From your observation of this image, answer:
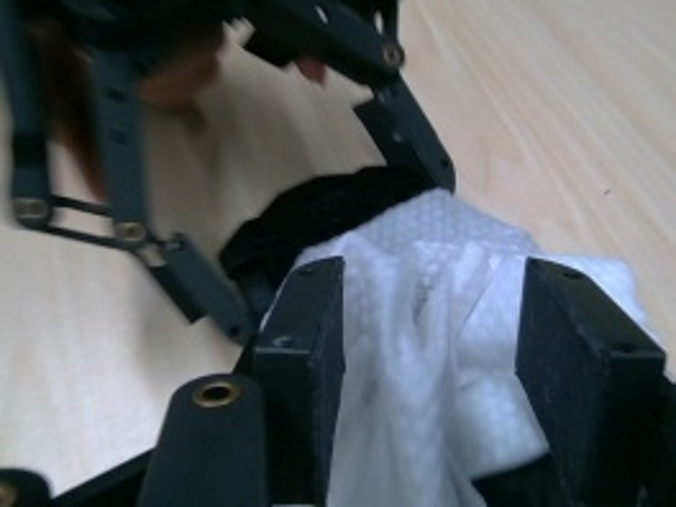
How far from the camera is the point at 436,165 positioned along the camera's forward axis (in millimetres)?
175

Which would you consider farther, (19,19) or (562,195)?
(562,195)

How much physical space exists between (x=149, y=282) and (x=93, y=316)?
0.065 ft

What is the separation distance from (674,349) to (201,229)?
166 millimetres

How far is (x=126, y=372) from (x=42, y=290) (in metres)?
0.044

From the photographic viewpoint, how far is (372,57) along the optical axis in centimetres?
16.2

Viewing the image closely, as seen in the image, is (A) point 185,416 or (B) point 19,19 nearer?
(A) point 185,416

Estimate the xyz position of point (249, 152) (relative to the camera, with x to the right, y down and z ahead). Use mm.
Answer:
(-35, -40, 226)

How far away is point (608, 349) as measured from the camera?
0.065 m

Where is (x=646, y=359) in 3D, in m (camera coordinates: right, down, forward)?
(0.037, 0.013, 0.064)

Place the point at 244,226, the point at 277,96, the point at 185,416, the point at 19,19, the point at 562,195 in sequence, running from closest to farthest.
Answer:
the point at 185,416
the point at 19,19
the point at 244,226
the point at 562,195
the point at 277,96

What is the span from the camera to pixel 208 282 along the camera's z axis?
0.498ft

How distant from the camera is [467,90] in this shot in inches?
9.79

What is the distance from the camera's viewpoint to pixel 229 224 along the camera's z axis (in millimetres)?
206

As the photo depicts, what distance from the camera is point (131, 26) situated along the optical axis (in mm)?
140

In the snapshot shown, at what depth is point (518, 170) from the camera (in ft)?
0.722

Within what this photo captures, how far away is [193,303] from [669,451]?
121mm

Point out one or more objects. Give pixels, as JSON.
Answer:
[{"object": "white wipe", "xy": [439, 339]}]
